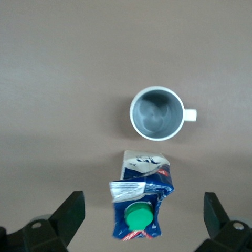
In the eye-in-hand camera, the up/down gap between the gripper's aim and the cup seen at <156, 112> is 7 centimeters up.
In the end effector's own frame, reaching the milk seen at <140, 205> takes a move of 1 centimeter left, 2 centimeters down and 5 centimeters forward.
Measured left/right from the fingertips, the cup seen at <156, 112> sits 1 centimeter right.
The remaining forward travel before the fingers are even with the cup seen at <156, 112> is 24 centimeters.
